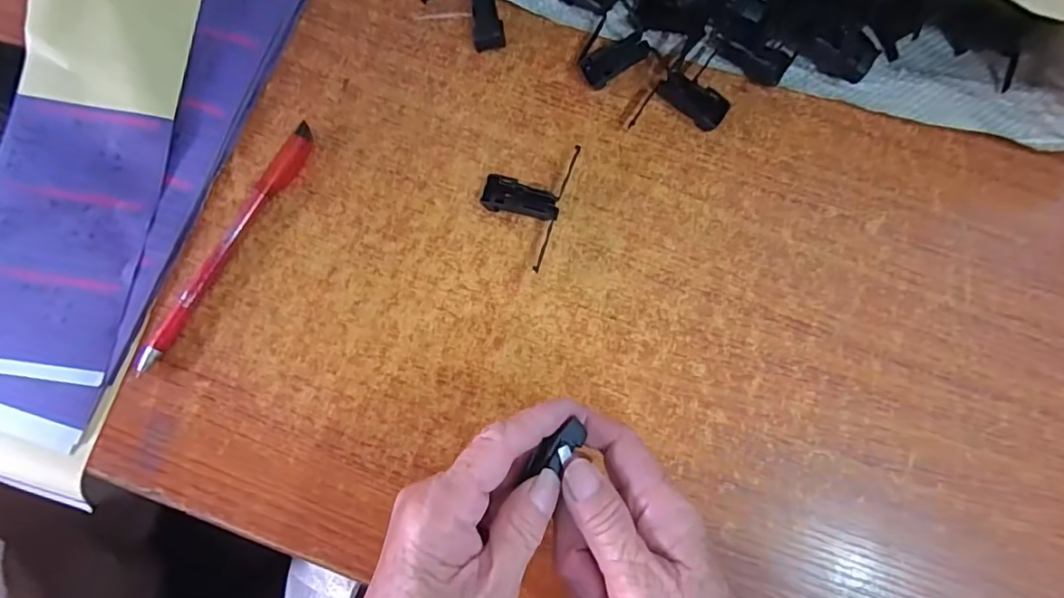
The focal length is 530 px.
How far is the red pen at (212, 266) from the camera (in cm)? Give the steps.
Opposite edges: (311, 131), (135, 368)
Physical span across the line of sight ≈ 18.1 cm
Span in the image = √((311 − 135)² + (368 − 131)²) = 295 px
Depth = focal length × physical span ÷ span in the image = 530 × 18.1 ÷ 295 = 32.5 cm
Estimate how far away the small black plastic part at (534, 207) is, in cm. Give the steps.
Opposite edges: (580, 145), (535, 272)
Physical span across the line of sight ≈ 8.6 cm
Span in the image = √((580 − 535)² + (272 − 145)²) = 135 px
Depth = focal length × physical span ÷ span in the image = 530 × 8.6 ÷ 135 = 33.8 cm
